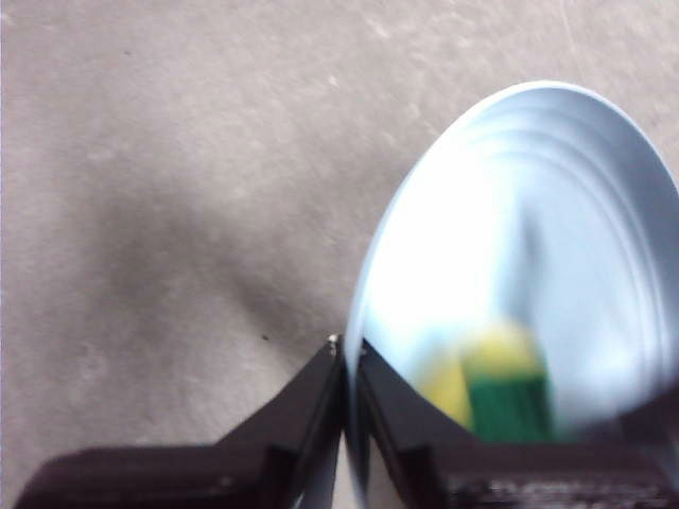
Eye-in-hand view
Can you tell how far the spot at pixel (484, 316) is from the camera (centimetres)? A rough figure will do. -> 18
What's the camera's distance to the spot at pixel (181, 89) (centimetres)? A rough figure will do. -> 37
Say how much deeper the spot at pixel (335, 46) sits than the spot at pixel (75, 391). (in centimetres) A rough figure will do. -> 14
Compute the norm of the vector from the spot at pixel (335, 46) to the spot at pixel (214, 238). (in centimetres) A rough figure will do. -> 21
Is the spot at pixel (214, 238) less than 70 centimeters out from the lens? (Y/N) -> Y.
What's the camera's distance to the spot at pixel (122, 200) (centimetres)? A rough figure will do. -> 33
Depth of the spot at pixel (657, 174) from the viewer (centimetres)? A rough figure will do. -> 20
